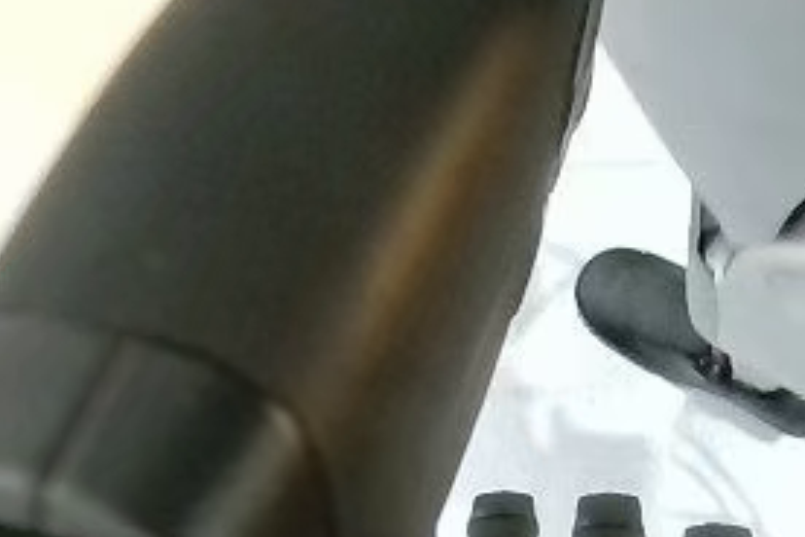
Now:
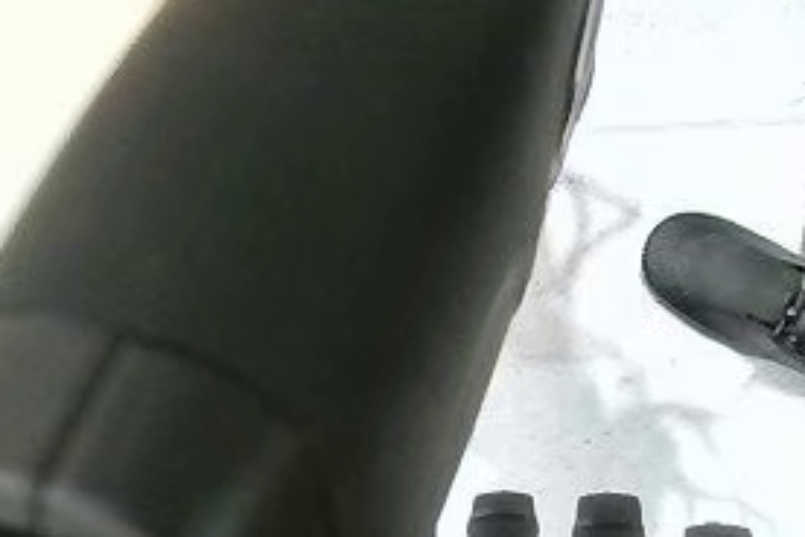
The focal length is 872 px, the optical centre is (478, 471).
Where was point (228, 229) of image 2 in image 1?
on the gripper
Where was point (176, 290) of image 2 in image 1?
on the gripper
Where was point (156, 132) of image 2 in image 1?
on the gripper
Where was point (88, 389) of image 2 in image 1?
on the gripper
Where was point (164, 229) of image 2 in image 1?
on the gripper
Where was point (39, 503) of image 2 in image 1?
on the gripper
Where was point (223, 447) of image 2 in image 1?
on the gripper
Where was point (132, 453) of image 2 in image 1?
on the gripper
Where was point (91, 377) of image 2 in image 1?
on the gripper
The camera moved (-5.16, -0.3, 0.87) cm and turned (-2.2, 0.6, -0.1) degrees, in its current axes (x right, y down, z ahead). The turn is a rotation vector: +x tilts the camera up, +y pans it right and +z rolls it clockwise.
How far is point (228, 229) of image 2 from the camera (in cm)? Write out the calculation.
Same point in image 1: it moves with the camera, so can't triangulate
Estimated depth ≈ 5.4 cm
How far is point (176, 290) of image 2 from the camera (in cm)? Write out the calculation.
Same point in image 1: it moves with the camera, so can't triangulate
Estimated depth ≈ 5.2 cm
